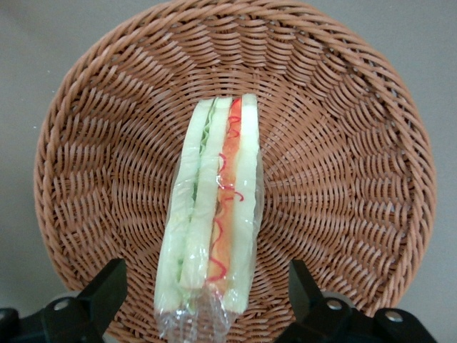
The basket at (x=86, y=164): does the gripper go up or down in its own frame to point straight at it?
up
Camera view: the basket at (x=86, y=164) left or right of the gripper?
left
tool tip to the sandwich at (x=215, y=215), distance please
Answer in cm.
3.3 centimetres
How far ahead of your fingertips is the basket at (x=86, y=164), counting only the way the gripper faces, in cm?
7.8 centimetres
